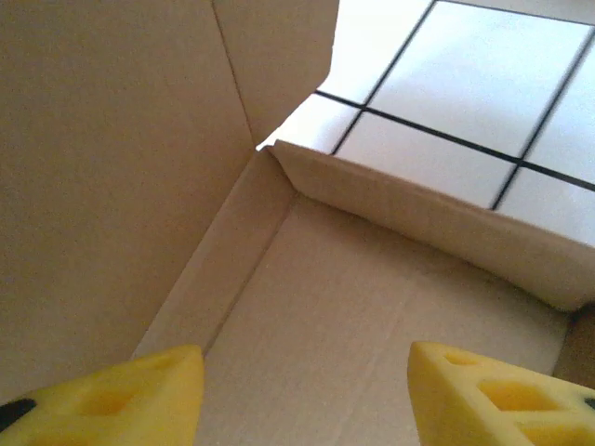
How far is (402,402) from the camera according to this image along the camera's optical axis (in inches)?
6.97

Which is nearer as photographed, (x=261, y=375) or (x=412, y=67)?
(x=261, y=375)

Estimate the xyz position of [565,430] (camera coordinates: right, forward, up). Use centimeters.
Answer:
(4.2, 5.7, -3.2)

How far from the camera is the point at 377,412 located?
17.9 cm

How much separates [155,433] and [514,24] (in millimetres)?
284

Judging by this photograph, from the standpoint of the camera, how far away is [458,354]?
82 mm

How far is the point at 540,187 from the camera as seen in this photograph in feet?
0.63

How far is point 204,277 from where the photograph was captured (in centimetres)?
23.6

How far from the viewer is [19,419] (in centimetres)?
5.9

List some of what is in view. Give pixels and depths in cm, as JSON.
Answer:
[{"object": "box floor", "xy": [372, 297], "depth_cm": 19.9}]

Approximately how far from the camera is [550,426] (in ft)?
0.18

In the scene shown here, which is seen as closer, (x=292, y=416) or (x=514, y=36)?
(x=292, y=416)

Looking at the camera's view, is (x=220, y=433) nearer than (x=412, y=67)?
Yes

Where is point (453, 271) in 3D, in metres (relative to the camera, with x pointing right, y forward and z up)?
(0.081, 0.190, -0.023)

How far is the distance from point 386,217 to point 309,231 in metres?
0.05

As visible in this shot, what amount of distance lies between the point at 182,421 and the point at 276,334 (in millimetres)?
131

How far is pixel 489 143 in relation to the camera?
8.19 inches

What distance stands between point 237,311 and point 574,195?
19.3cm
